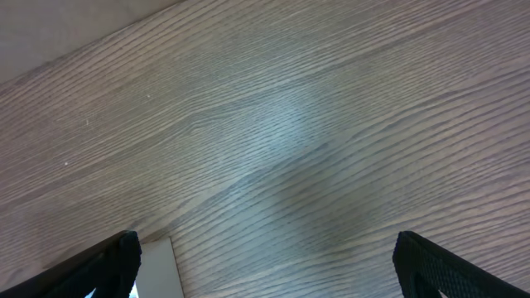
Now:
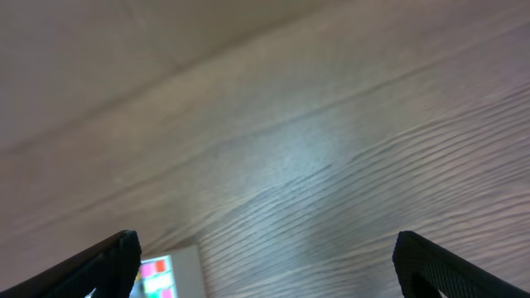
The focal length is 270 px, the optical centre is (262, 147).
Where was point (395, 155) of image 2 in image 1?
[403, 131]
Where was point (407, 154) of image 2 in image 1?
[416, 130]
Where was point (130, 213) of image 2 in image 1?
[85, 202]
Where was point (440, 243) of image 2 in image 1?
[447, 232]
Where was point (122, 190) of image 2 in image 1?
[72, 175]
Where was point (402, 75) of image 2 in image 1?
[416, 33]
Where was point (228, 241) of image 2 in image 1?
[206, 233]
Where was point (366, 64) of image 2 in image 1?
[373, 18]
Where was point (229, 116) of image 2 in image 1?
[203, 82]
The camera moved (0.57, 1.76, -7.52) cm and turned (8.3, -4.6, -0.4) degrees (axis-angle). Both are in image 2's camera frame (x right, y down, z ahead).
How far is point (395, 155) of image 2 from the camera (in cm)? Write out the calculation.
Match in image 1: (403, 131)
Lens distortion: small
Corrected for the turn = (403, 131) rotated by (-8.3, 4.6, 0.4) degrees = (432, 171)
Shift in x = 432 - 395 = 37 px
Pixels from centre = 432 - 262 = 170 px
Depth = (focal length * move right - pixels from centre * move ahead) / shift = (270 * 0.57 - 170 * (-7.52)) / 37 = (153.9 - (-1278.4)) / 37 = 1432.3 / 37 = 38.7 cm
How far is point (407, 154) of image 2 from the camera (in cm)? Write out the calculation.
Match in image 1: (416, 130)
Lens distortion: small
Corrected for the turn = (416, 130) rotated by (-8.3, 4.6, 0.4) degrees = (446, 171)
Shift in x = 446 - 407 = 39 px
Pixels from centre = 446 - 262 = 184 px
Depth = (focal length * move right - pixels from centre * move ahead) / shift = (270 * 0.57 - 184 * (-7.52)) / 39 = (153.9 - (-1383.68)) / 39 = 1537.58 / 39 = 39.4 cm
